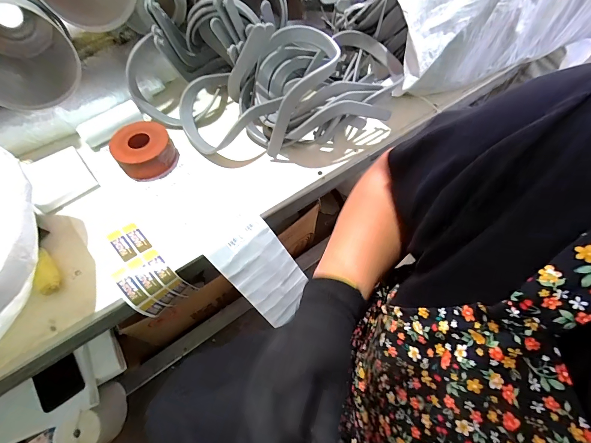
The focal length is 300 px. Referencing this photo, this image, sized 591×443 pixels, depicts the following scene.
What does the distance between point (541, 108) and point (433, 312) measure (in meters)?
0.135

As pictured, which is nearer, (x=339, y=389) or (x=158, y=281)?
(x=339, y=389)

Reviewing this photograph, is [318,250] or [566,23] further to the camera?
[318,250]

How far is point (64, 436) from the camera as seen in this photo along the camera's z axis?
62.0 centimetres

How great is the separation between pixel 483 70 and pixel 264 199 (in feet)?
1.670

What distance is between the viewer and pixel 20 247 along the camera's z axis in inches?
12.93

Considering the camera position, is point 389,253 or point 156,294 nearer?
point 389,253

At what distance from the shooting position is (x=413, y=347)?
0.221m

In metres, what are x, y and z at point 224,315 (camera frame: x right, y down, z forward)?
(-0.206, 0.272, 0.859)

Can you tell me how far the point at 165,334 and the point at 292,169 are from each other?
1.942 ft

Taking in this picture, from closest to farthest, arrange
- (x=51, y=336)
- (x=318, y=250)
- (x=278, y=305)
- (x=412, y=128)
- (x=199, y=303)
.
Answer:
1. (x=51, y=336)
2. (x=278, y=305)
3. (x=412, y=128)
4. (x=199, y=303)
5. (x=318, y=250)

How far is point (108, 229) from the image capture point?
47.3 cm

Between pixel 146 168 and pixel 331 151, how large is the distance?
0.341 metres

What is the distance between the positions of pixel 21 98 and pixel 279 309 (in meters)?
0.574

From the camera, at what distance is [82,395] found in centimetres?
59.6

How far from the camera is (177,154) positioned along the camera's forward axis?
0.562 m

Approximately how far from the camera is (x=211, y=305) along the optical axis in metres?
0.832

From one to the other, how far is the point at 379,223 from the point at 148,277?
0.341m

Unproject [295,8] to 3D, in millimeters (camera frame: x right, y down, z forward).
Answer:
(0, -495, 692)

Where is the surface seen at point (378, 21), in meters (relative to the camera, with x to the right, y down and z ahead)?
(0.154, -0.369, 0.550)

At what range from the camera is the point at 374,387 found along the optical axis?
24.9cm

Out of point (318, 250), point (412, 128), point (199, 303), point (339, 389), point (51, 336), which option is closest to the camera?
point (339, 389)

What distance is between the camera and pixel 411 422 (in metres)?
0.213
